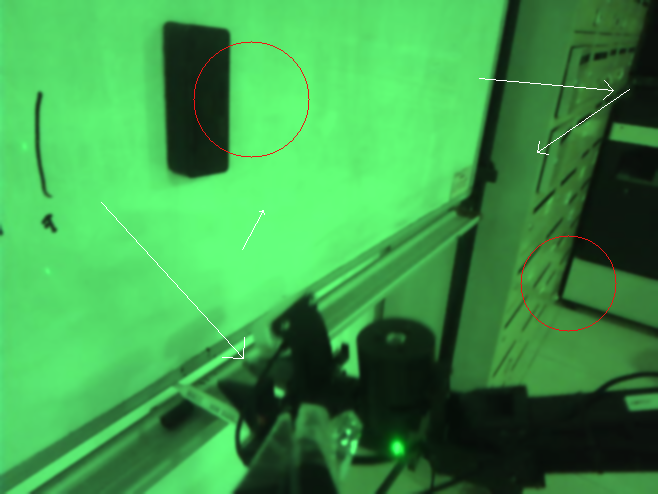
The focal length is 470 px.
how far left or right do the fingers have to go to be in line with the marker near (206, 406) Left 13.2 centimeters
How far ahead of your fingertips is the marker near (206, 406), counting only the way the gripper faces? About 28.6 centimeters
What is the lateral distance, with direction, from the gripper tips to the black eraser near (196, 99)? Left 11.2 centimeters
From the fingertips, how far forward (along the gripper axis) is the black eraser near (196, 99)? About 33.8 centimeters
